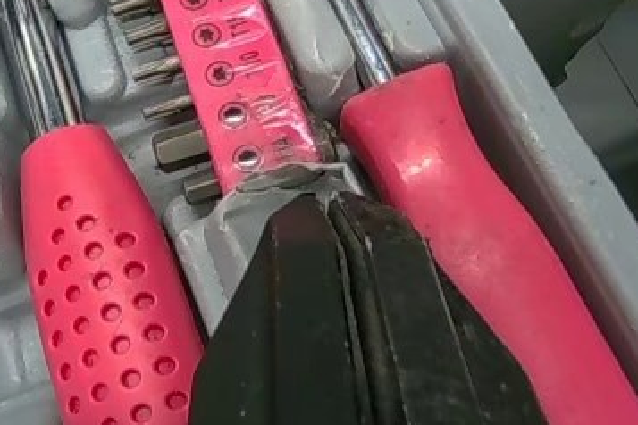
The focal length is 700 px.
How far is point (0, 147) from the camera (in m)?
0.11
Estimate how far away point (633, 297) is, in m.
0.09
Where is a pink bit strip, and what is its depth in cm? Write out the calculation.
Location: (224, 56)
Edges: (186, 76), (277, 44)
Span in pixels = √((277 − 186)² + (76 − 44)²) = 96 px
True span ≈ 1.4 cm
Depth = focal length × true span / span in pixels = 700 × 1.4 / 96 = 10.2 cm
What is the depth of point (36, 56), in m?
0.11
